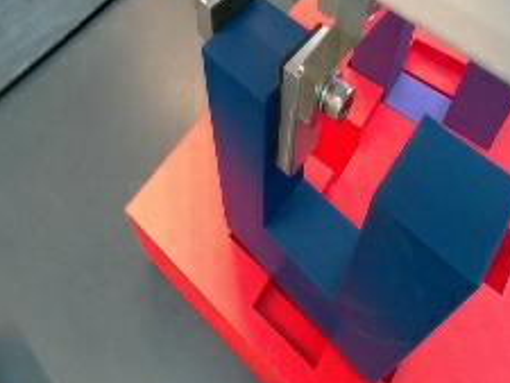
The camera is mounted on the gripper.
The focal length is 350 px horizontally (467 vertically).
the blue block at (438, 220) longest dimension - 3.8 in.
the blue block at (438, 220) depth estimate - 3.9 in.
